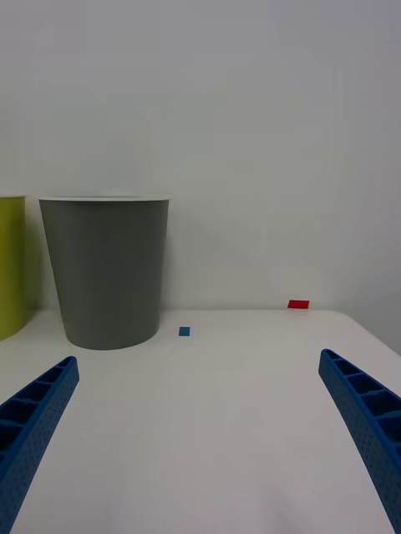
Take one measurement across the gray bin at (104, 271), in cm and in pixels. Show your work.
Actual size ≈ 17.0 cm
Edge pixels: (53, 273), (163, 269)
Apparent size = √((163 - 53)² + (273 - 269)²) = 110 px
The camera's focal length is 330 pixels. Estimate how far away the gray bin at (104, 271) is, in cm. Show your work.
Depth = focal length · actual size / apparent size = 330 · 17.0 / 110 = 51.0 cm
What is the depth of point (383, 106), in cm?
59.7
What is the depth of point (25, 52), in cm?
54.1
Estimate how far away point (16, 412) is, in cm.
11.8
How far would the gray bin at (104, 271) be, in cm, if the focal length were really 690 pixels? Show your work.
Depth = focal length · actual size / apparent size = 690 · 17.0 / 110 = 106.6 cm
